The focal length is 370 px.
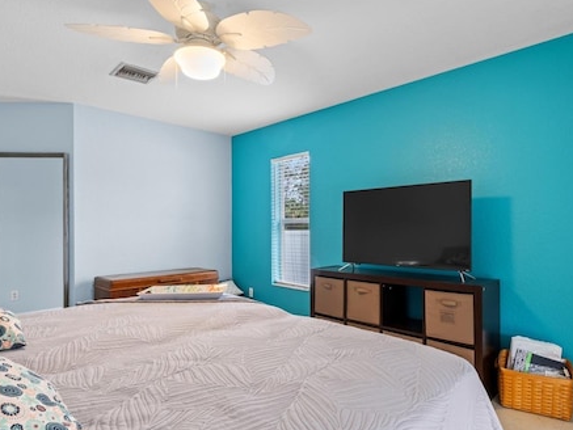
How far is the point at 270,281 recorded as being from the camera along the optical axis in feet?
15.3

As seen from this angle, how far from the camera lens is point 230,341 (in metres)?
1.59

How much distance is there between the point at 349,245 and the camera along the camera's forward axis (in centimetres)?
349

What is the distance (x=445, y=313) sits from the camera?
8.50 ft

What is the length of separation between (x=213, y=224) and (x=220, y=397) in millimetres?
4180

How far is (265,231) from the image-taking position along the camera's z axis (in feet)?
15.7

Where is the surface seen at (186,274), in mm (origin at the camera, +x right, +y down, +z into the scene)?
(-1123, 690, 4266)

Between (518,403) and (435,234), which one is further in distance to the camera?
(435,234)

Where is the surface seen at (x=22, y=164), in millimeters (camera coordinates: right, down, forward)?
(-2716, -506, 4064)

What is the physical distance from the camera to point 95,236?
4.14 m

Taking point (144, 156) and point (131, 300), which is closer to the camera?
point (131, 300)

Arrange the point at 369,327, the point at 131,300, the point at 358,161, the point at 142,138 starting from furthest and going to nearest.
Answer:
1. the point at 142,138
2. the point at 358,161
3. the point at 369,327
4. the point at 131,300

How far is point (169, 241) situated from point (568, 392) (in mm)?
4184

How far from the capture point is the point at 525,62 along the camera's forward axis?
2698mm

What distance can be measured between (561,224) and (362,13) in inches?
76.3

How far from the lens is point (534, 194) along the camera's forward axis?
261cm

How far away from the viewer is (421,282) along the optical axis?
107 inches

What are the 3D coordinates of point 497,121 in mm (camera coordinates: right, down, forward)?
(1632, -717, 2828)

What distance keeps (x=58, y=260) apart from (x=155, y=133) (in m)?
1.78

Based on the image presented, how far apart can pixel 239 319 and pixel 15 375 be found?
1.15 m

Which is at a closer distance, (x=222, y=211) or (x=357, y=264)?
(x=357, y=264)

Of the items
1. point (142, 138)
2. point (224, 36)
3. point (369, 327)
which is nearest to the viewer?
point (224, 36)

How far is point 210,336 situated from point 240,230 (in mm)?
3559
